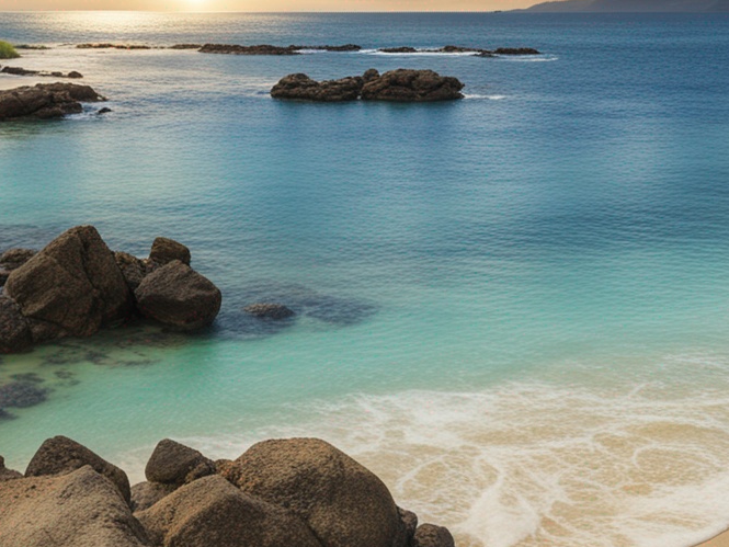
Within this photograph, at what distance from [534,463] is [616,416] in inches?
97.4

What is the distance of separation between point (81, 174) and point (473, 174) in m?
17.1

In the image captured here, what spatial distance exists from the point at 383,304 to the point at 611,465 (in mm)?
8536

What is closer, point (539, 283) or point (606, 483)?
point (606, 483)

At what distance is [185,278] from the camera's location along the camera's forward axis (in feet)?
62.2

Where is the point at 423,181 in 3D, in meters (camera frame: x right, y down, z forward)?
(2.47, -3.94, 38.62)

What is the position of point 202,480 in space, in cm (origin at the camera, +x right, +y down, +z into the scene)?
(-188, 239, 1040)

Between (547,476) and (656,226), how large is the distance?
18.8 m

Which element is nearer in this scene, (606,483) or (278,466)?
(278,466)

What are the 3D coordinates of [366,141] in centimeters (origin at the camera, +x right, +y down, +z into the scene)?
(9, -758, 5164)

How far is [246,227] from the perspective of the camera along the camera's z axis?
28.5 meters

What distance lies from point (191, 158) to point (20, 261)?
20607mm

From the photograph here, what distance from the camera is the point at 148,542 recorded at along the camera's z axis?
9560 mm

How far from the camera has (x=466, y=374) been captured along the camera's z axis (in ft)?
56.8

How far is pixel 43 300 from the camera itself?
698 inches

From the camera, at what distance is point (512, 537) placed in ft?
38.6

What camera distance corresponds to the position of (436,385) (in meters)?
16.7

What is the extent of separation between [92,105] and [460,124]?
2636 centimetres

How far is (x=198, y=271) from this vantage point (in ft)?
77.3

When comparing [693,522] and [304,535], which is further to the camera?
[693,522]

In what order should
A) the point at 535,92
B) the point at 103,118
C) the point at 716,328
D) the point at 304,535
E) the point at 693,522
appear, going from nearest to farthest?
1. the point at 304,535
2. the point at 693,522
3. the point at 716,328
4. the point at 103,118
5. the point at 535,92

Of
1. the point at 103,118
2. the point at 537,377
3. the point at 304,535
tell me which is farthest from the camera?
the point at 103,118

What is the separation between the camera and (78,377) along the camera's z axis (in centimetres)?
1641
